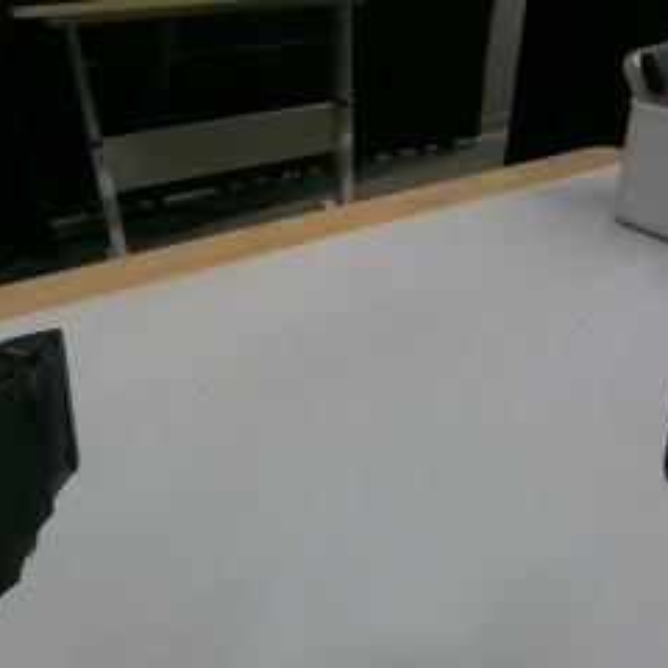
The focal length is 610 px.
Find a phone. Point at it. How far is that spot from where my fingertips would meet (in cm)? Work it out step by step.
Where the fingertips would meet: at (366, 375), depth ≈ 11.4 cm
Phone: at (661, 65), depth ≈ 44.7 cm
Forward = object depth - fingertip depth = 44.7 - 11.4 = 33.3 cm
Right of the fingertips ≈ 24.9 cm
Down from the fingertips ≈ -20.9 cm
Total distance = sqrt(forward^2 + right^2 + down^2) = sqrt(33.3^2 + 24.9^2 + (-20.9)^2) = 46.5 cm
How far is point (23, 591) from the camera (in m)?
0.227
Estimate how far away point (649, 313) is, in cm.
37.8
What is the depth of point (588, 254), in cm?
44.8
